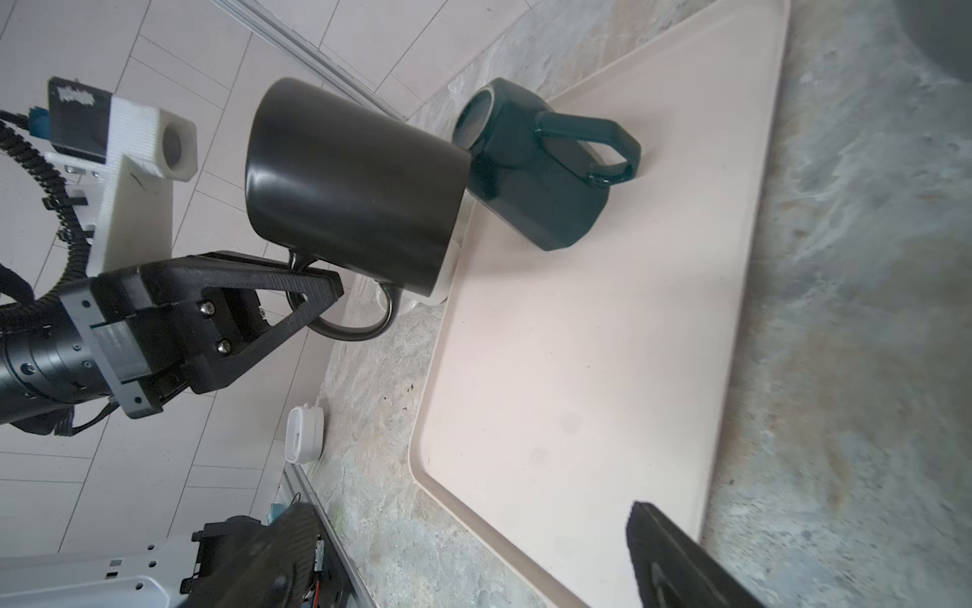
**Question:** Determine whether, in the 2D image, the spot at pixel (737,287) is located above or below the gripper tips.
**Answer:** In the 2D image, the spot at pixel (737,287) is above the gripper tips.

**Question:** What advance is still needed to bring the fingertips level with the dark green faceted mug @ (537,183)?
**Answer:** Around 20.1 centimetres to go.

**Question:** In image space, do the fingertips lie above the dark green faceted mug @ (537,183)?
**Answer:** No.

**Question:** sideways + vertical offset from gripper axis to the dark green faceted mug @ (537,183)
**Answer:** Shift 4.6 centimetres to the right and 6.1 centimetres up.

